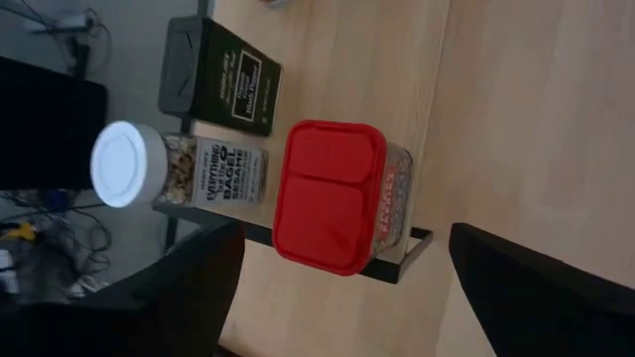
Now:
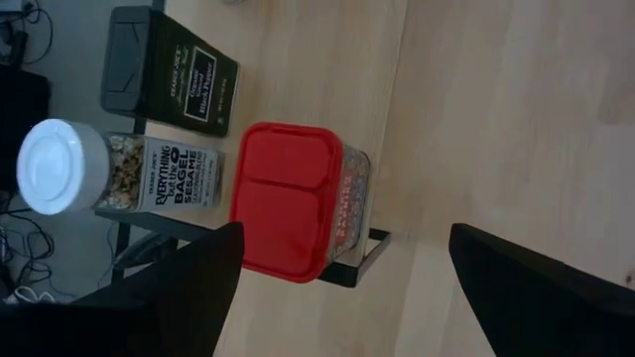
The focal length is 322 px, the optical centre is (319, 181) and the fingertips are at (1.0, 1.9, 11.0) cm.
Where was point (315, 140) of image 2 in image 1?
[358, 136]
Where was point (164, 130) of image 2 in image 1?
[212, 130]
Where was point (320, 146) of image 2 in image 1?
[364, 142]
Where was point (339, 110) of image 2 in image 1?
[380, 107]
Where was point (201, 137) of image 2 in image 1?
[246, 136]
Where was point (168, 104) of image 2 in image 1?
[217, 106]
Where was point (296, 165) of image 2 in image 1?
[340, 161]
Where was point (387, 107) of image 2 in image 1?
[430, 104]
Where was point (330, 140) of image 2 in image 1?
[374, 136]
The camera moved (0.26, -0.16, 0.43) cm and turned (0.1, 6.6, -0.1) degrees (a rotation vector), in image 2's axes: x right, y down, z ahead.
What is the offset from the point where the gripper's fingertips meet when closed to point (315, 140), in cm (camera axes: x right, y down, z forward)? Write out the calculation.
In image 1: (358, 136)
Lens distortion: small
Without the rotation = (358, 136) rotated by (-0.1, -6.6, 0.1) degrees = (321, 137)
Parallax in x = 321 − 315 = 6 px, too small to triangulate
Depth by eye ≈ 13.2 cm
Right of the camera = (x − centre x) × depth ÷ focal length = (315 − 319) × 13.2 ÷ 322 = -0.2 cm
Down from the camera = (y − centre y) × depth ÷ focal length = (140 − 181) × 13.2 ÷ 322 = -1.7 cm
From the fingertips = (right, down, depth) − fingertips = (-0.2, -1.7, 13.2) − (1.0, 1.9, 11.0) = (-1.2, -3.6, 2.2) cm
Between the fingers? no
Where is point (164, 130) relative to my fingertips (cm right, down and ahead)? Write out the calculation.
In image 1: (212, 130)
Lens distortion: small
Without the rotation = (212, 130) rotated by (-0.1, -6.6, 0.1) degrees = (169, 128)
Parallax in x = 169 − 164 = 5 px, too small to triangulate
Depth by eye ≈ 25.7 cm
Right of the camera = (x − centre x) × depth ÷ focal length = (164 − 319) × 25.7 ÷ 322 = -12.4 cm
Down from the camera = (y − centre y) × depth ÷ focal length = (130 − 181) × 25.7 ÷ 322 = -4.1 cm
From the fingertips = (right, down, depth) − fingertips = (-12.4, -4.1, 25.7) − (1.0, 1.9, 11.0) = (-13.4, -6.0, 14.7) cm
Between the fingers? no
